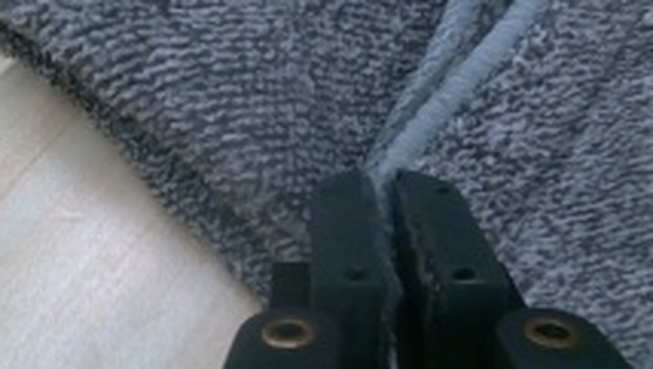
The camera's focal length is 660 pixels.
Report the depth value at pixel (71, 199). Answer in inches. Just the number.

4.9

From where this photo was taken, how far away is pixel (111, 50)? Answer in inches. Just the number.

4.0

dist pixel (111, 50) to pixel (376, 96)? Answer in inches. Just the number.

1.9

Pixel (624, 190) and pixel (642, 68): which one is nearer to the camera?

pixel (624, 190)

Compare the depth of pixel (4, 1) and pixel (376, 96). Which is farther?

pixel (376, 96)

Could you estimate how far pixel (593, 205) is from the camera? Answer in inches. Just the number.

4.8

